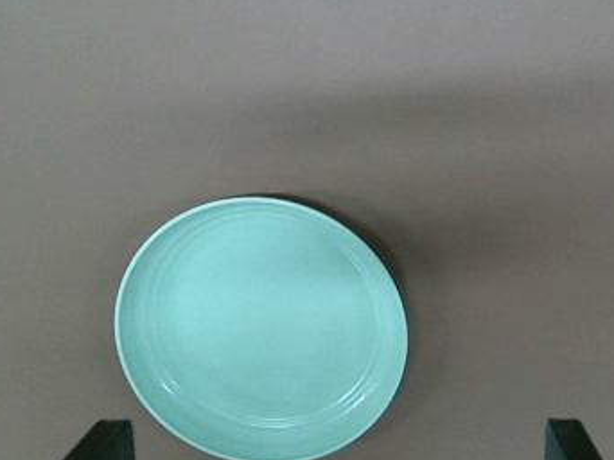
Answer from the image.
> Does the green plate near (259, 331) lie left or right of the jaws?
Left.
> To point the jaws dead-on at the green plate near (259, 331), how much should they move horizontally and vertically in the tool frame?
0.079 meters to the left and 0.078 meters down.
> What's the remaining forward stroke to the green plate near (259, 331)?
Approximately 0.316 meters.
